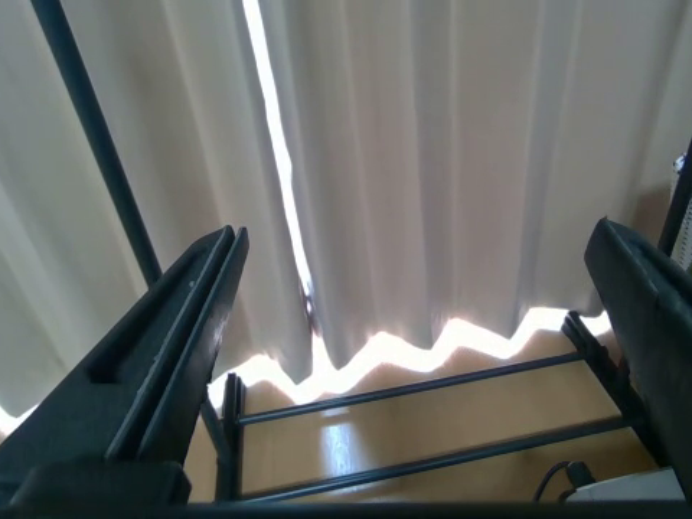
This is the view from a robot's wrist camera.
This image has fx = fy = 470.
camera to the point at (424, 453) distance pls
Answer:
82 cm.
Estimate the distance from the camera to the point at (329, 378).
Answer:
97 cm.
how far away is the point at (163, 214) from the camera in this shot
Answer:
77 cm.
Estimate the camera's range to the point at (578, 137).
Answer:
77 cm.
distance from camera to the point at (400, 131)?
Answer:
72 cm.
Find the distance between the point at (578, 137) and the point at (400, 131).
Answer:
32 cm.
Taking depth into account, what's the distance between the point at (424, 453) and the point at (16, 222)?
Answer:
76 cm.
